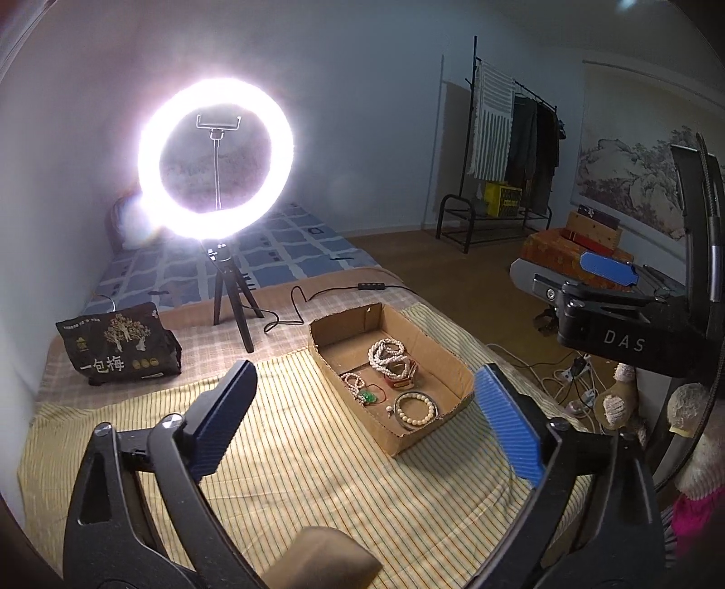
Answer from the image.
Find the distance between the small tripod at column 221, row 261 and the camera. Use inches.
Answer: 17.8 in
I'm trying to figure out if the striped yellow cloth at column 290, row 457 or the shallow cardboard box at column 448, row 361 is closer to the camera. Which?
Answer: the striped yellow cloth
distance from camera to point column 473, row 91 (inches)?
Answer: 60.3 in
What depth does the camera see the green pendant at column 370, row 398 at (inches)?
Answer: 16.0 in
